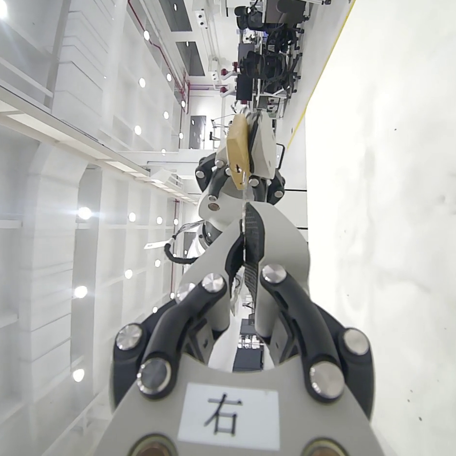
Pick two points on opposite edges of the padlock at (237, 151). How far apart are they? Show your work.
True span ≈ 5.4 cm
Endpoints: (236, 114), (239, 189)
Span in the image = √((239 - 236)² + (189 - 114)²) = 75 px
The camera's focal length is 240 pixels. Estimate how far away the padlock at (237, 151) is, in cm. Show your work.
Distance from the camera = focal length · true span / span in the image = 240 · 5.4 / 75 = 17.3 cm
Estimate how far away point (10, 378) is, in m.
2.664
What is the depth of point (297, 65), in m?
3.595
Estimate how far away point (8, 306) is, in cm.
271.1
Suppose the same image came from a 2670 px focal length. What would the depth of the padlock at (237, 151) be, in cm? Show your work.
Distance from the camera = focal length · true span / span in the image = 2670 · 5.4 / 75 = 192.2 cm
